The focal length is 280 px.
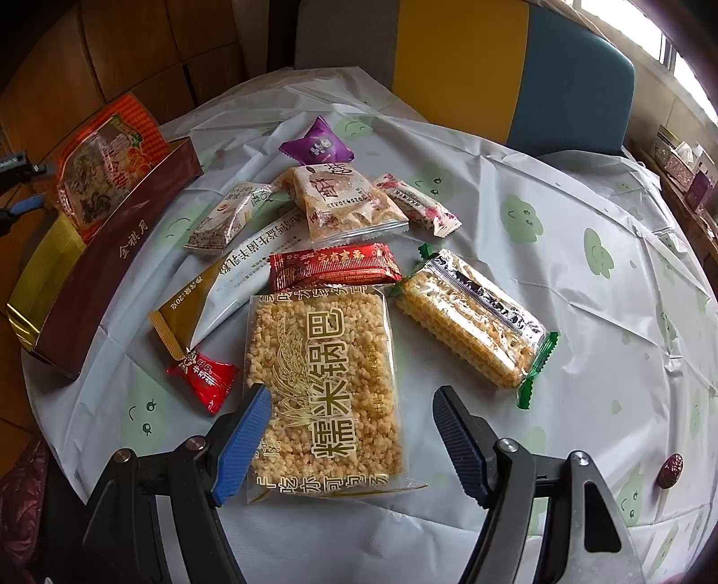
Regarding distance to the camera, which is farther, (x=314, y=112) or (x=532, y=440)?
(x=314, y=112)

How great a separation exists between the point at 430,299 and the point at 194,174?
281 mm

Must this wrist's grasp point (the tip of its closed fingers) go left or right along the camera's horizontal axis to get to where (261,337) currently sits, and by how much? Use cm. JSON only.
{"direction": "left", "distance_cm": 4.7}

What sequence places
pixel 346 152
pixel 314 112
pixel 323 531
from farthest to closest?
1. pixel 314 112
2. pixel 346 152
3. pixel 323 531

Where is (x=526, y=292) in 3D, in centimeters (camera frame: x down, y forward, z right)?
(-1.5, 16.6, 12.2)

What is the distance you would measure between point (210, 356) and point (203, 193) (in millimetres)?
179

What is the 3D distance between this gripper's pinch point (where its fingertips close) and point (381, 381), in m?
0.016

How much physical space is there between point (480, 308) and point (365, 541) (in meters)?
0.137

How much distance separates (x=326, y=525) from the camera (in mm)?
103

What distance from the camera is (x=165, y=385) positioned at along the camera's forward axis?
0.137 m

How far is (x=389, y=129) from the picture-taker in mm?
266

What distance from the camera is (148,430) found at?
0.400 feet

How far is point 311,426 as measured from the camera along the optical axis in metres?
0.110

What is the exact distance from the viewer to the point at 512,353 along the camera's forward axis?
130 mm

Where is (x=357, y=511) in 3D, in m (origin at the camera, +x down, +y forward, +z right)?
(0.095, 0.107, 0.002)

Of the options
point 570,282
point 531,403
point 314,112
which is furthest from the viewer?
point 314,112

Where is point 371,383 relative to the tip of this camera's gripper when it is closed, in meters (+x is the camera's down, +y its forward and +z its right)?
(-0.005, -0.010, 0.007)

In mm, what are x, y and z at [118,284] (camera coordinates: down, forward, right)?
(-26, 180, -211)

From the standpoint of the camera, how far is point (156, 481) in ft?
0.175

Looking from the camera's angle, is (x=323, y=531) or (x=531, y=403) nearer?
(x=323, y=531)

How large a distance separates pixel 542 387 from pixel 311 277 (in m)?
0.156

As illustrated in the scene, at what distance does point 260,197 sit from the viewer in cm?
20.2

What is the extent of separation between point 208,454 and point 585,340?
0.228m

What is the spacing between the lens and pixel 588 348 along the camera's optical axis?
144 mm

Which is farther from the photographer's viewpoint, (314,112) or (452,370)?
(314,112)

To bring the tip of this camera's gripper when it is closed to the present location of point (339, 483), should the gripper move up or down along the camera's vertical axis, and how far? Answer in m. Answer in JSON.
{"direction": "down", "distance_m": 0.033}

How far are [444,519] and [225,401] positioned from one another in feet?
0.430
